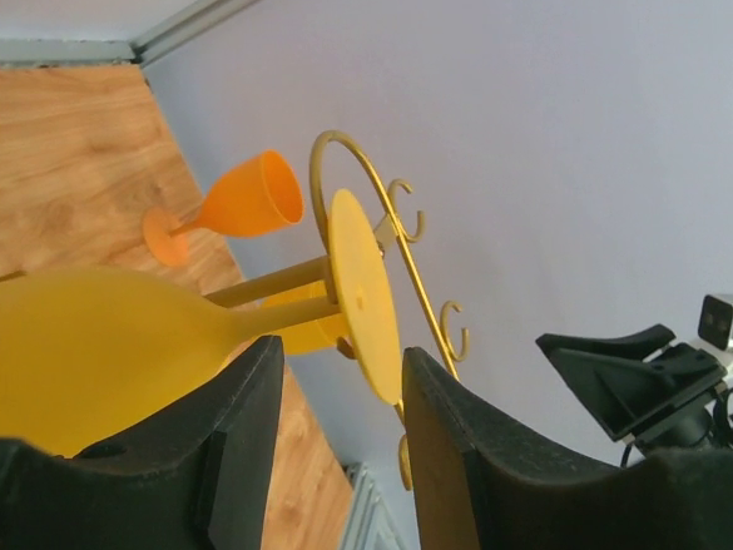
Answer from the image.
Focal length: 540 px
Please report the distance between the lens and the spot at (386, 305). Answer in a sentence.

The range from the camera to the spot at (386, 305) is 20.4 centimeters.

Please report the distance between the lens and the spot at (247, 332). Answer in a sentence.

The range from the camera to the spot at (247, 332) is 19.3 centimeters.

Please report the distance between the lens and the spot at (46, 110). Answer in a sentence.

The range from the camera to the spot at (46, 110) is 51.3 centimeters.

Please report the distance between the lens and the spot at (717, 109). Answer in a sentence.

The range from the camera to the spot at (717, 109) is 63.5 centimeters.

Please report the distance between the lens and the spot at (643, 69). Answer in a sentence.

The range from the camera to the spot at (643, 69) is 63.4 centimeters.

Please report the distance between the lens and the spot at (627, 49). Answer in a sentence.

The range from the camera to the spot at (627, 49) is 63.1 centimeters.

